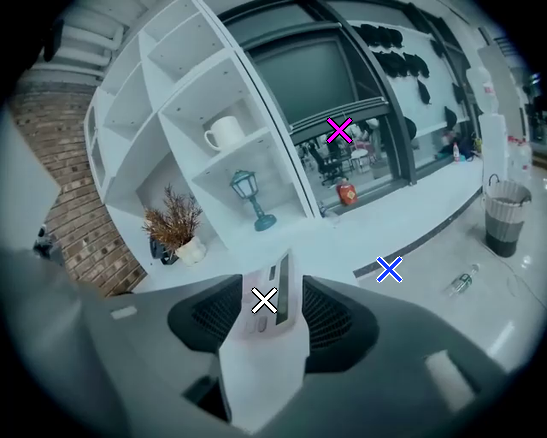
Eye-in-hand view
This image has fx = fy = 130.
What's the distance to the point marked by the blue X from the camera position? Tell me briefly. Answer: Maybe 0.71 m.
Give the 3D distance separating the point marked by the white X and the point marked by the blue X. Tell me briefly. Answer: 1.04 m or so.
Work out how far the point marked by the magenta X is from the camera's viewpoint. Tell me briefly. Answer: That's 0.81 m.
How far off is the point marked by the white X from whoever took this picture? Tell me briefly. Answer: Close to 0.15 m.
